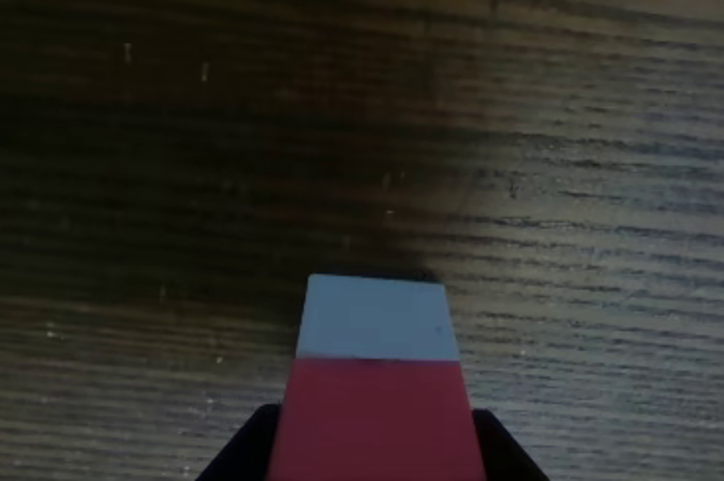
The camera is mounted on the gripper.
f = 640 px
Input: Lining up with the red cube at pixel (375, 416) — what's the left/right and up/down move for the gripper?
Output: Right: 0.1 centimeters, up: 1.1 centimeters.
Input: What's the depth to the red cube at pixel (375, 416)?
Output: Around 8.6 centimeters.
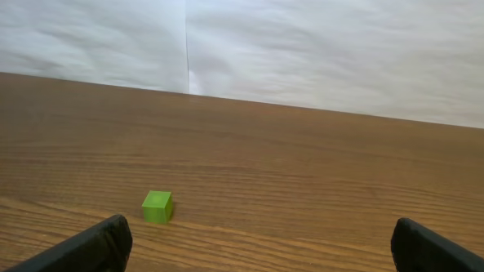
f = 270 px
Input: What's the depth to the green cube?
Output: Around 30.7 centimeters.
